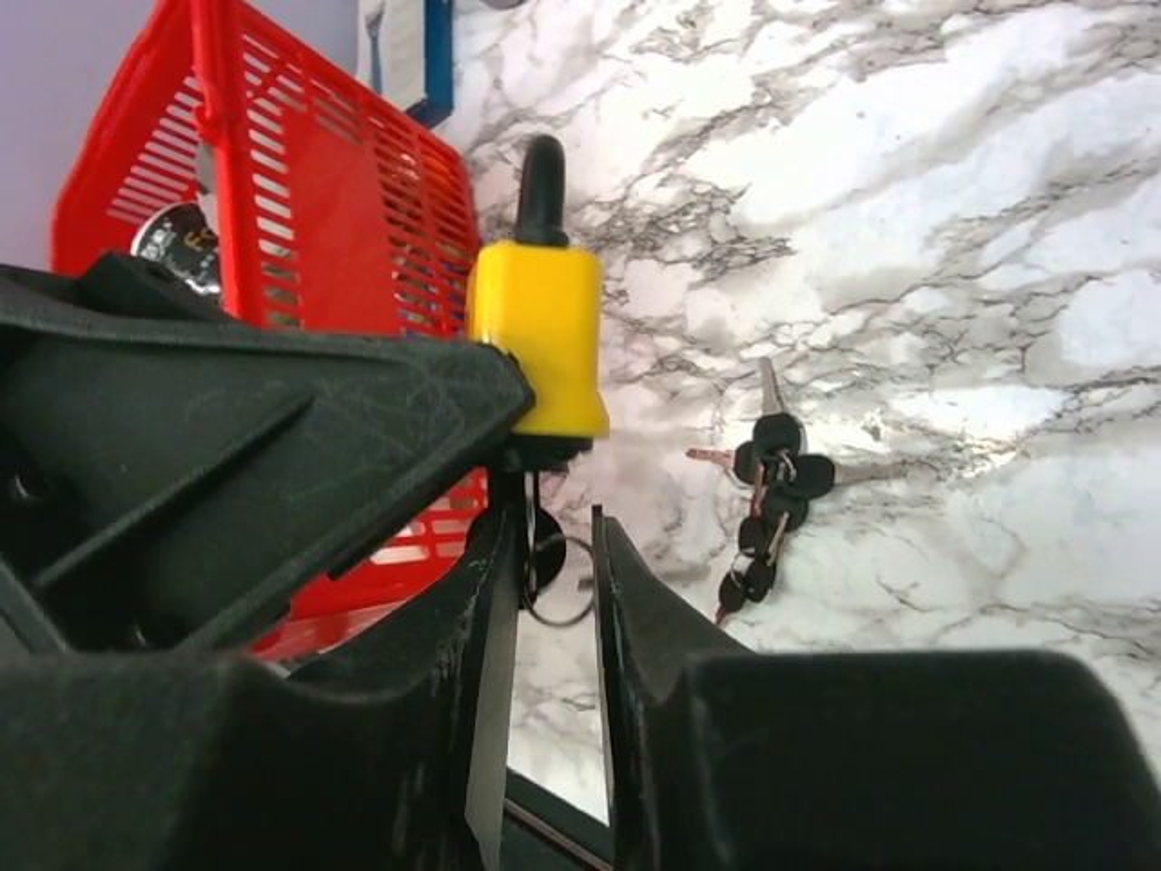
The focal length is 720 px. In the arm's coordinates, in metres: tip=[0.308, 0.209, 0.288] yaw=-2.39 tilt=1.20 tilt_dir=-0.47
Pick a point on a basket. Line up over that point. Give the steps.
Basket: pixel (345, 204)
Spot straight below the gripper: (556, 533)
Gap right in the picture ~ -0.303 m
Gap up in the picture ~ 0.238 m
Picture right, in the arm's axes = (cos(yaw), sin(yaw)) = (cos(-2.39), sin(-2.39)) = (-0.731, -0.683)
Picture up, in the arm's axes = (-sin(yaw), cos(yaw)) = (0.683, -0.731)
Move = gap right * picture right + gap up * picture up = -0.303 * (-0.731, -0.683) + 0.238 * (0.683, -0.731) = (0.384, 0.033) m
New position = tip + move = (0.308, 0.209) + (0.384, 0.033) = (0.692, 0.242) m
Distance to move = sqrt(0.384**2 + 0.033**2) = 0.385 m
Lined up before moving (within 0.02 m)? 0.385 >= 0.02, so no
